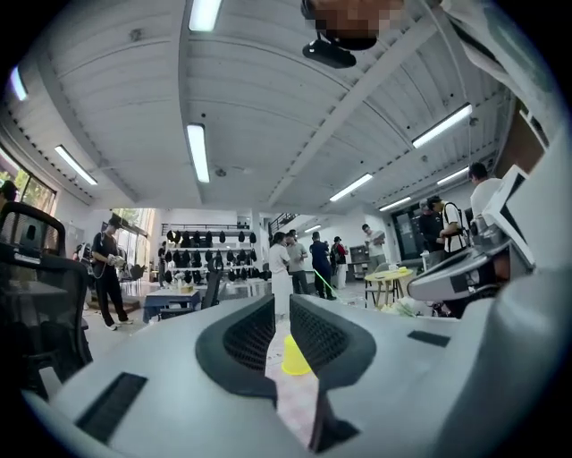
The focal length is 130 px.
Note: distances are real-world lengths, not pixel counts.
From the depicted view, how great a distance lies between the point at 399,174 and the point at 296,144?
10.374 ft

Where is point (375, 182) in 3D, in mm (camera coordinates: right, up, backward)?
(2627, 1371, -3357)

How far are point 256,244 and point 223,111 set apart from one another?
9.308ft

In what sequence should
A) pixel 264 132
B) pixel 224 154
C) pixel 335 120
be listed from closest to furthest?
1. pixel 335 120
2. pixel 264 132
3. pixel 224 154

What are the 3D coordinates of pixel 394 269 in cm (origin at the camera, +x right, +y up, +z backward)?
(143.7, -52.6, -144.7)

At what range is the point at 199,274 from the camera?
8.226 feet

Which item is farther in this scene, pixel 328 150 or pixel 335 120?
pixel 328 150

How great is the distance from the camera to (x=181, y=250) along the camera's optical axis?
2.432m

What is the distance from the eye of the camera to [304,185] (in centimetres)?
342.9

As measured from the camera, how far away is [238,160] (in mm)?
2289

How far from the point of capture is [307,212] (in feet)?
15.434

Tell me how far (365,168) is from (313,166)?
1338 mm

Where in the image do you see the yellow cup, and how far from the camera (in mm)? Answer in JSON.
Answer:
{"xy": [294, 355], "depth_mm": 227}

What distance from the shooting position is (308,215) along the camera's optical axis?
15.430 feet

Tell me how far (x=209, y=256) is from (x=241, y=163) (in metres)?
1.990

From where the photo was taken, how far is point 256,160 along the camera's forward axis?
93.00 inches

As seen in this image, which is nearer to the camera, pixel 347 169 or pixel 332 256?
pixel 347 169

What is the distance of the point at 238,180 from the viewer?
2868mm
